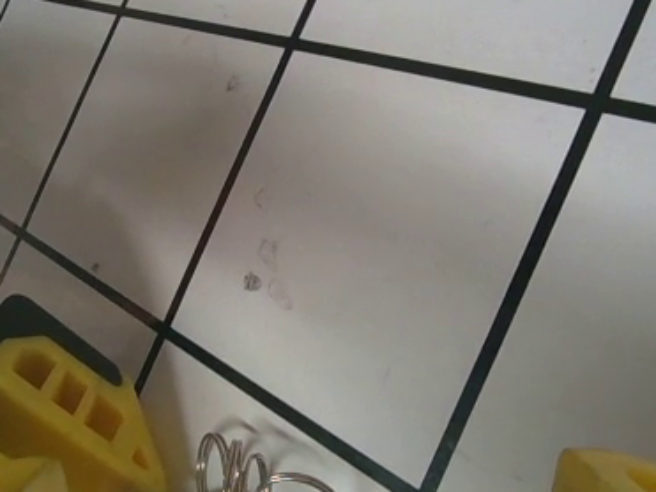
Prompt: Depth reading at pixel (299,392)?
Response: About 18.7 cm

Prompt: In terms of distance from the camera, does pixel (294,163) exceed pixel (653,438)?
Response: Yes

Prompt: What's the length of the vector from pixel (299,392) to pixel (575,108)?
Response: About 9.9 cm

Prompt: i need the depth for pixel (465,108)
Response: About 18.2 cm

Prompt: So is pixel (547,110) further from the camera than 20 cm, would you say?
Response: No

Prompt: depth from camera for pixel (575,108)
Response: About 16.6 cm

